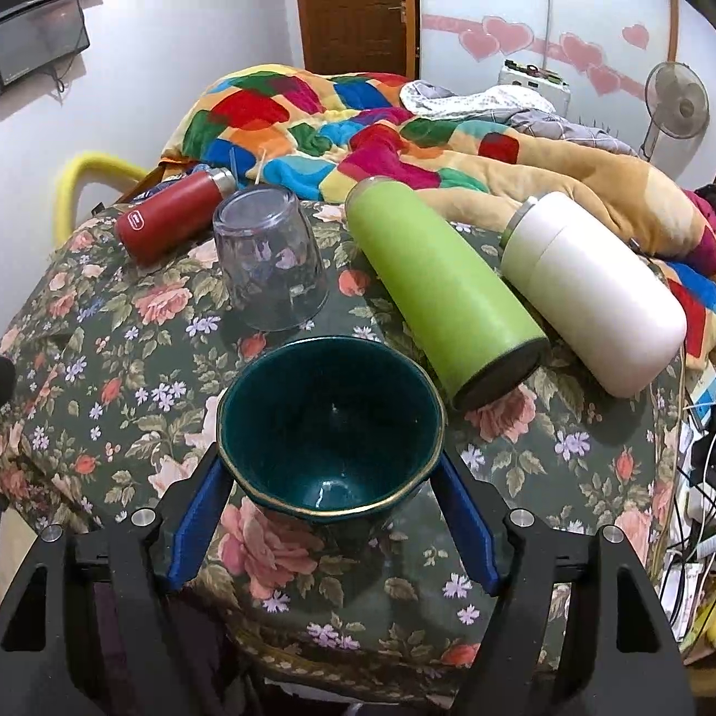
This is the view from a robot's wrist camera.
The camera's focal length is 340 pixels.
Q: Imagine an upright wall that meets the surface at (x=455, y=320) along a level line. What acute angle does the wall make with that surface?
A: Around 49°
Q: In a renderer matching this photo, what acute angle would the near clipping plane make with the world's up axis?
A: Around 59°
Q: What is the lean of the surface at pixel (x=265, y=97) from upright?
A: Around 61°
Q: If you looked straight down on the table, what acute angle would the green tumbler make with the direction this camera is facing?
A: Around 18°
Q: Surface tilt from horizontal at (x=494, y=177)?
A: Around 23°
